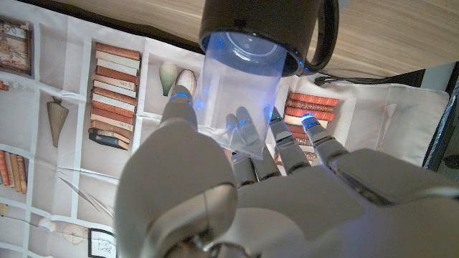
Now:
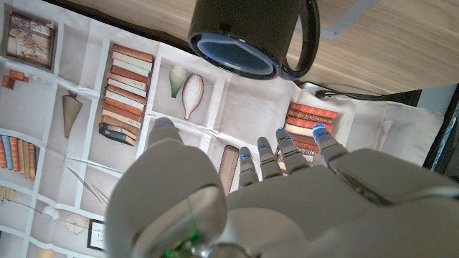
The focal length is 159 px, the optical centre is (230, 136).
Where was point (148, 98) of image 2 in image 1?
[138, 98]
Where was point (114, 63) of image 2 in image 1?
[98, 63]
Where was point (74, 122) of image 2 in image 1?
[62, 129]
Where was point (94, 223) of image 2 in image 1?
[93, 232]
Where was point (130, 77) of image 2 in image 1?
[117, 77]
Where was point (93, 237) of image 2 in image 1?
[94, 246]
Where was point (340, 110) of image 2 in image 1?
[341, 97]
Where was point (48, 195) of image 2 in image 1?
[42, 207]
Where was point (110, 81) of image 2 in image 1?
[95, 83]
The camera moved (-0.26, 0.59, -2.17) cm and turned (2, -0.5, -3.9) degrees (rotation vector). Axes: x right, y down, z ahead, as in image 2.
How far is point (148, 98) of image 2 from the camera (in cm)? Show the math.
Match in image 1: (138, 98)
Lens distortion: small
With the camera's turn undone = (138, 98) rotated by (-2, 0.5, 3.9) degrees = (143, 98)
Disparity in x = 143 - 148 = -5 px, too small to triangulate
Estimated depth ≈ 46.5 cm
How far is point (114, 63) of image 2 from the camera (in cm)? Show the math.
Match in image 1: (98, 63)
Lens distortion: small, but non-square pixels can throw off triangulation
Estimated depth ≈ 46.9 cm
